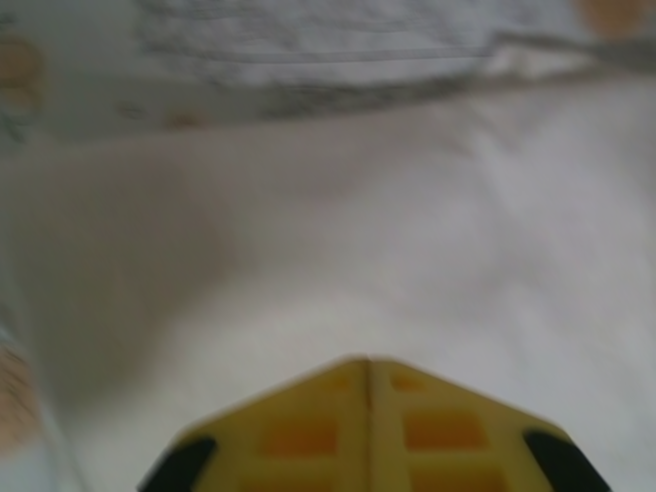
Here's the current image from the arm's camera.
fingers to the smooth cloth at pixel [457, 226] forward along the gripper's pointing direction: 0.07m
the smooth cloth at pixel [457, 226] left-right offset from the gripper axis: right: 0.03m
